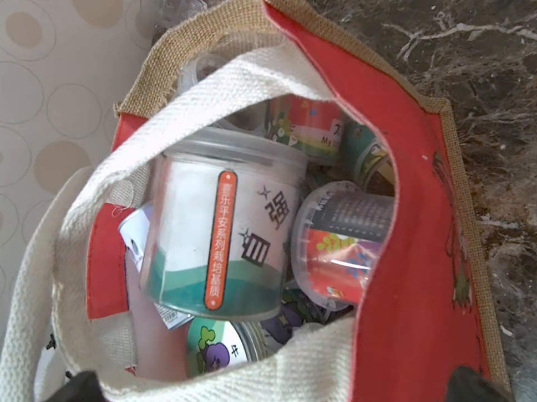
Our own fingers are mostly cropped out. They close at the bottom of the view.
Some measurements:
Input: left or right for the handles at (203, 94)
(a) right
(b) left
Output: b
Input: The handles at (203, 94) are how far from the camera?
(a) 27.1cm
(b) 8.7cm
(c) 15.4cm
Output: c
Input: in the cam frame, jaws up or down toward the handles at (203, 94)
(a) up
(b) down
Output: a
